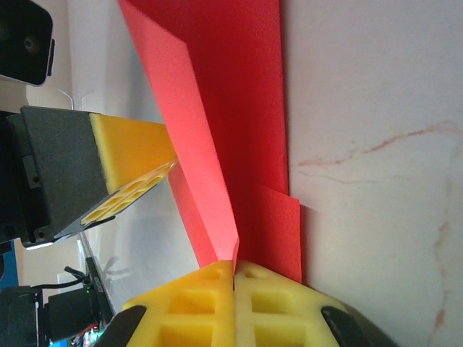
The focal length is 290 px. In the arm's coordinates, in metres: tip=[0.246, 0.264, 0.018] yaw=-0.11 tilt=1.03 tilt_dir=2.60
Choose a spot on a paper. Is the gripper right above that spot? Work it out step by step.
Paper: at (239, 87)
Spot straight below the gripper: (256, 268)
Gap right in the picture ~ 0.000 m
Gap up in the picture ~ 0.061 m
Picture right, in the arm's axes = (cos(yaw), sin(yaw)) = (cos(-0.11), sin(-0.11)) = (0.994, -0.110)
Picture up, in the arm's axes = (-sin(yaw), cos(yaw)) = (0.110, 0.994)
Move = gap right * picture right + gap up * picture up = 0.000 * (0.994, -0.110) + 0.061 * (0.110, 0.994) = (0.007, 0.061) m
New position = tip + move = (0.246, 0.264) + (0.007, 0.061) = (0.253, 0.325) m
Length of the move = sqrt(0.007**2 + 0.061**2) = 0.061 m
Lined up (within 0.02 m)? 0.061 >= 0.02, so no
